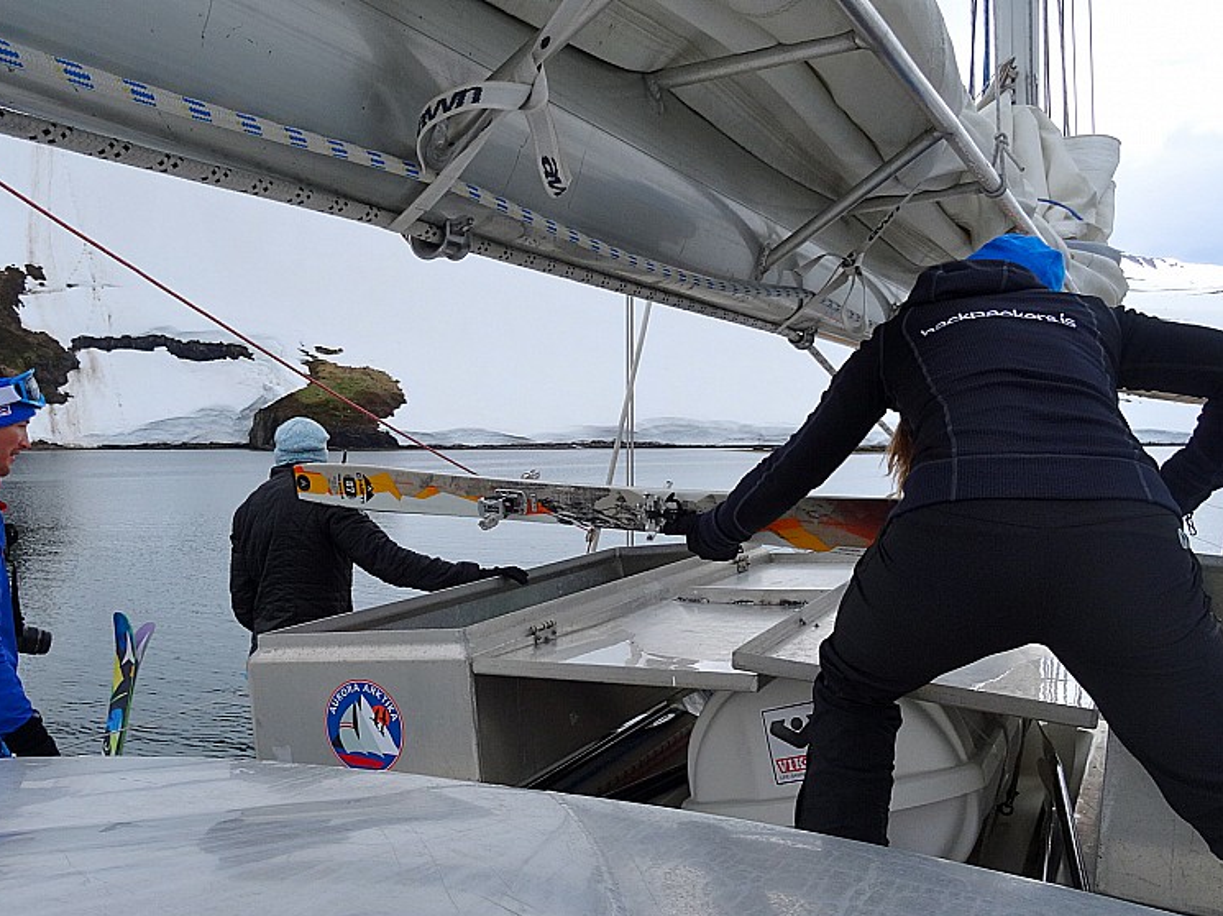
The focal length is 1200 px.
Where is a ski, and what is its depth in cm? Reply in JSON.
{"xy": [578, 503], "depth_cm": 286.1}
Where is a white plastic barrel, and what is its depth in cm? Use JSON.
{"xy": [923, 770], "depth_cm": 233.7}
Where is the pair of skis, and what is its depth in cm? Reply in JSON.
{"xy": [123, 678], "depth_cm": 325.1}
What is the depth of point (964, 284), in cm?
216.2
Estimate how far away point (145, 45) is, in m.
1.707
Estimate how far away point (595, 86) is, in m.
2.712
